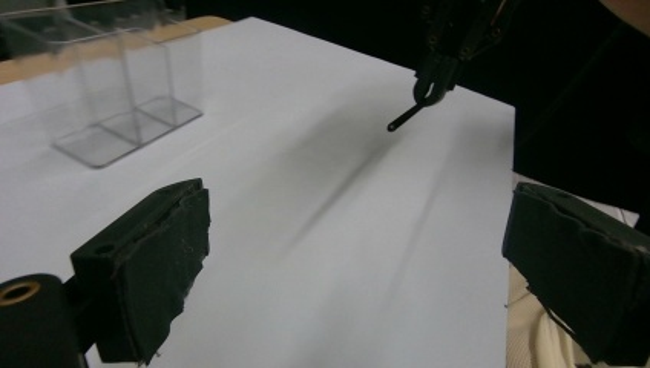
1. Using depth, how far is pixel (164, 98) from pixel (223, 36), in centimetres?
30.3 centimeters
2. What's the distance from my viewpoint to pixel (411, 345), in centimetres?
20.3 centimeters
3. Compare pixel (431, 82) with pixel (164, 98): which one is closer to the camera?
pixel (431, 82)
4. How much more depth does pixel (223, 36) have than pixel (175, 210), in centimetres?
47.2 centimeters
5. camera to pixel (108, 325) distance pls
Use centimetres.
6.1 centimeters
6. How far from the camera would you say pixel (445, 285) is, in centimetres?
24.2 centimeters
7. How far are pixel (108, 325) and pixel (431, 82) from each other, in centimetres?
25.5 centimeters
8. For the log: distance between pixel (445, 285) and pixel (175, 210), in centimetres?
21.6 centimeters
